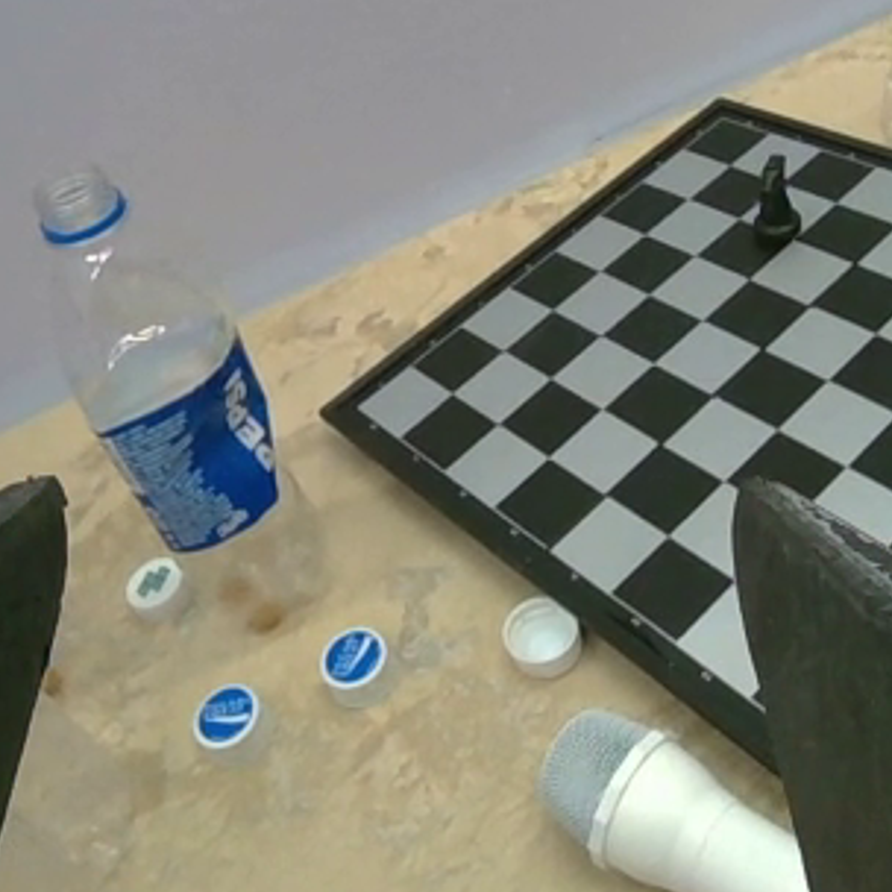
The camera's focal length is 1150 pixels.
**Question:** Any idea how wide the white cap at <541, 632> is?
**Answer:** My estimate is 32 millimeters.

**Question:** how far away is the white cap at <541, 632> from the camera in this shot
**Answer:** Maybe 466 millimeters.

